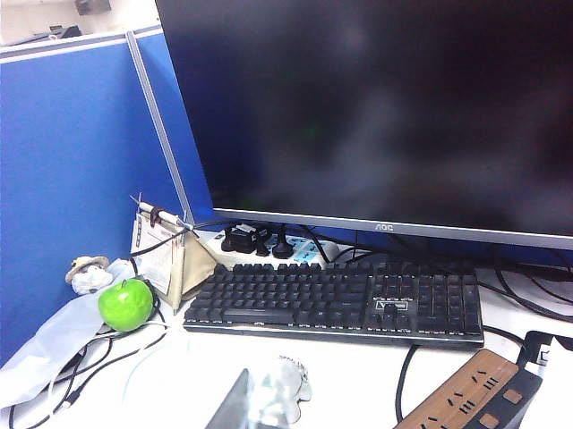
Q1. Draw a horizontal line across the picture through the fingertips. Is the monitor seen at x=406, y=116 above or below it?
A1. above

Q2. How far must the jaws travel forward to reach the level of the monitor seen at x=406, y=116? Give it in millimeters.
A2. 393 millimeters

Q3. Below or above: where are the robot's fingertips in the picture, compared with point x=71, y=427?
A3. above

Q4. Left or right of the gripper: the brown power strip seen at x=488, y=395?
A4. right

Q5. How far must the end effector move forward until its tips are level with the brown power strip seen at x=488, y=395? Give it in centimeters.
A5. 19.8 centimeters

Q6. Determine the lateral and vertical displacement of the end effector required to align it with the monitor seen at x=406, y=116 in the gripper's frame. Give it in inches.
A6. 5.2 inches right, 2.6 inches down

